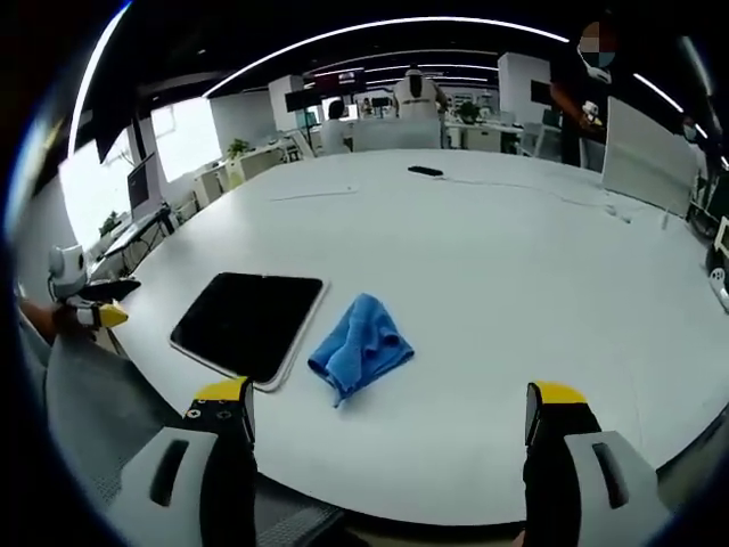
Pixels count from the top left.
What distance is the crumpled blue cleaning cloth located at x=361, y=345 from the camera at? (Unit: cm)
About 20.4 centimetres.
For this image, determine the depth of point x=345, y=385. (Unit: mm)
About 169 millimetres.
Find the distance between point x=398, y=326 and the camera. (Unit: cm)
About 24.0 centimetres.
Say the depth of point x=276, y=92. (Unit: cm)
About 379.6 centimetres.
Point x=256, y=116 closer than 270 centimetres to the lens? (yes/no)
No.
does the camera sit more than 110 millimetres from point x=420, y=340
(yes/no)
Yes.
